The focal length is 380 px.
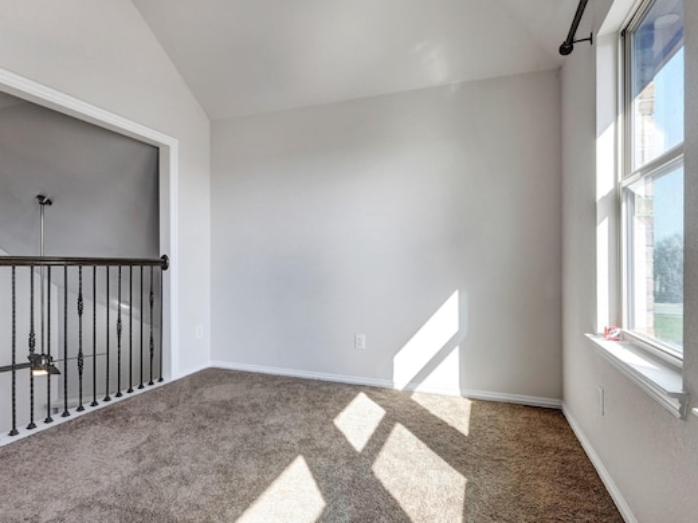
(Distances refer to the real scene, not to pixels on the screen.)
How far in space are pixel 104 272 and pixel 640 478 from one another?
202 inches

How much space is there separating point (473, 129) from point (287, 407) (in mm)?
2282

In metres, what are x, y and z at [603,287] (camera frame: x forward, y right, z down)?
(1.81, 1.17, 0.12)

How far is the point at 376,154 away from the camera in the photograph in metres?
2.91

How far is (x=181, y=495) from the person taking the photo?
1497 millimetres

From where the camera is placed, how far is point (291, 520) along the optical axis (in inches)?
53.6

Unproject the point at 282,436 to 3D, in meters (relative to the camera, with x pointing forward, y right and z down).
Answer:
(2.03, -0.36, 0.95)

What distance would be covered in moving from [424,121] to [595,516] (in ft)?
7.94

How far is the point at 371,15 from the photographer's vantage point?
2478mm

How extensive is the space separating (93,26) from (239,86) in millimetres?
1040

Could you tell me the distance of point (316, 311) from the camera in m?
3.07

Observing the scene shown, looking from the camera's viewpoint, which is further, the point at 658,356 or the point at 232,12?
the point at 232,12

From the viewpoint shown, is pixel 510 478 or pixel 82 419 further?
pixel 82 419

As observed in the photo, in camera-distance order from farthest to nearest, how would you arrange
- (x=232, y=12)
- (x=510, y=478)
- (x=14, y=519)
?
(x=232, y=12), (x=510, y=478), (x=14, y=519)

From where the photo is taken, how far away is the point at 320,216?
3053 mm

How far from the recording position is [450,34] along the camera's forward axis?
8.19 feet

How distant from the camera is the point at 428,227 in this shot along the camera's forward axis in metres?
2.77

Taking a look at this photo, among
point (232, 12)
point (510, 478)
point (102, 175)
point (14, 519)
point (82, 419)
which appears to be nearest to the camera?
point (14, 519)

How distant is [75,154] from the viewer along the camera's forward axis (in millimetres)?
3051

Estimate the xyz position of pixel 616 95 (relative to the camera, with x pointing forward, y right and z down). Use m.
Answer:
(1.78, 1.22, -0.76)

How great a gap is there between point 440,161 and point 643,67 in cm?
127

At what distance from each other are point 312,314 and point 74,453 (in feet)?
5.70

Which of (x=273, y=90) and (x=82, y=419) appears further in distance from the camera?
(x=273, y=90)
